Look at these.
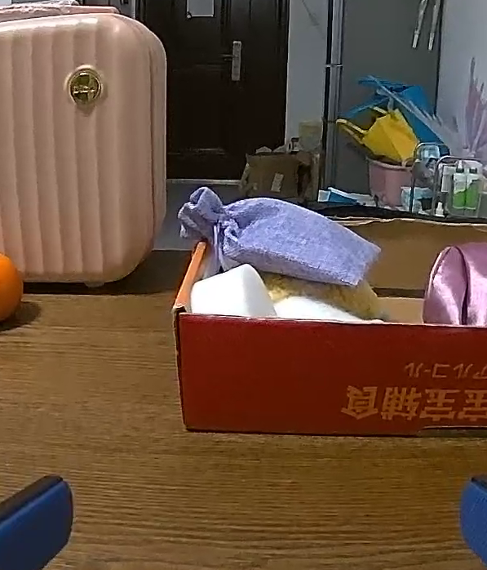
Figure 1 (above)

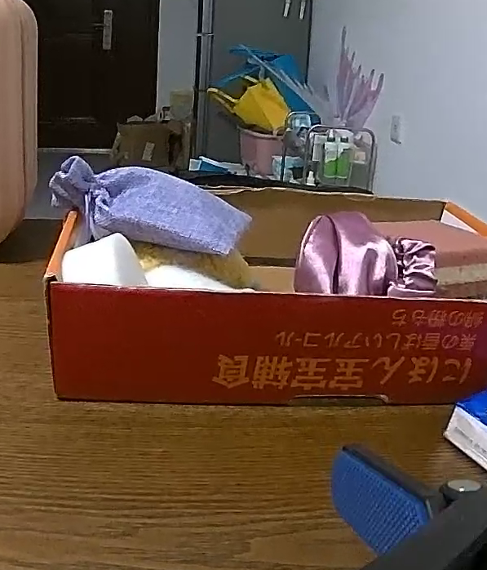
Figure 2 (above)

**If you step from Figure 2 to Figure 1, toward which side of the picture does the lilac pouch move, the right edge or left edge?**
right edge

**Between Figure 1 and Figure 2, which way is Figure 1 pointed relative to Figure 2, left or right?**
left

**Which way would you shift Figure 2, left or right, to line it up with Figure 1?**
right

